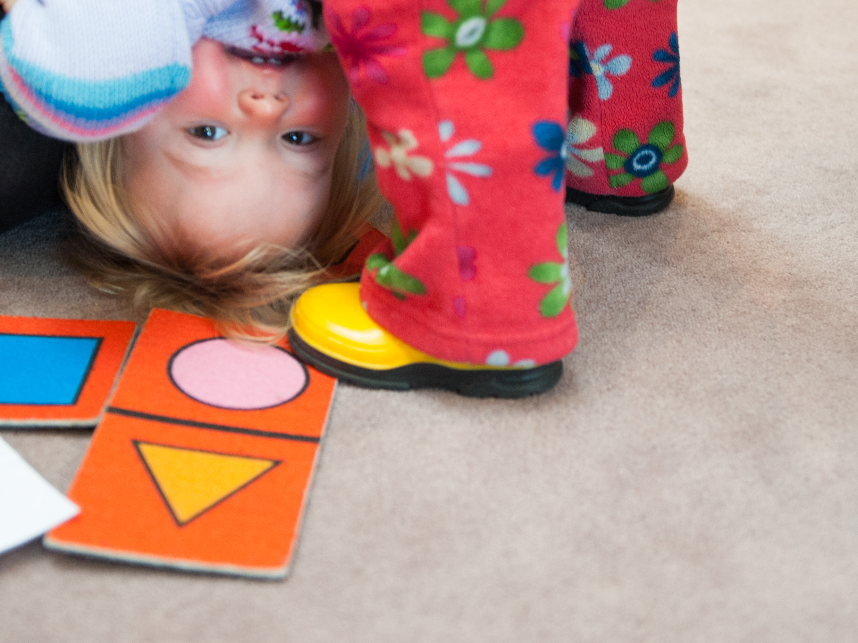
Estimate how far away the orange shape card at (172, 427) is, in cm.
70.7
